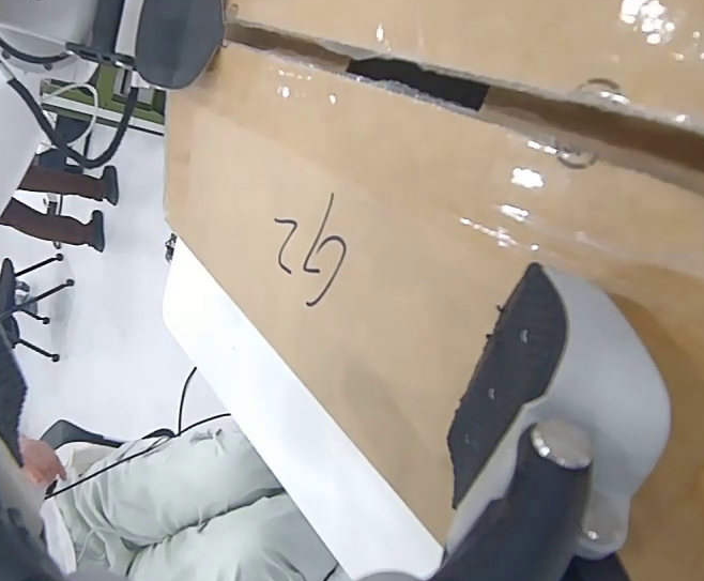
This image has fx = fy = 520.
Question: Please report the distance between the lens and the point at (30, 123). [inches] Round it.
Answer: 14in

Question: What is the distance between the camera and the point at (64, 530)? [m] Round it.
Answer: 0.78m

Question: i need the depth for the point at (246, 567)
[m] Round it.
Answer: 0.69m

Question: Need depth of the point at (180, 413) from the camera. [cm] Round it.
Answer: 183cm

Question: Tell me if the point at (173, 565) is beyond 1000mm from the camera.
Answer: No

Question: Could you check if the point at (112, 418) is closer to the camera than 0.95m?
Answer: No

